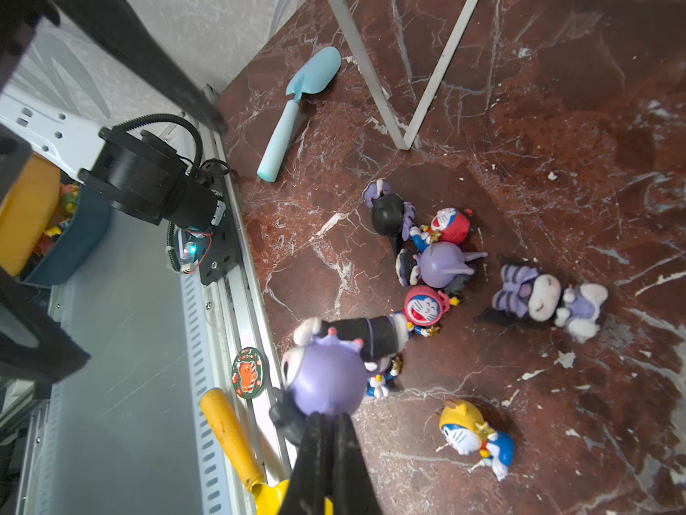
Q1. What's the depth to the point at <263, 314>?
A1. about 13.0 inches

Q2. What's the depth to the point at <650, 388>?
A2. about 7.0 inches

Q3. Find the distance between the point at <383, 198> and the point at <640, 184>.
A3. about 6.8 inches

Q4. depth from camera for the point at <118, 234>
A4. about 22.4 inches

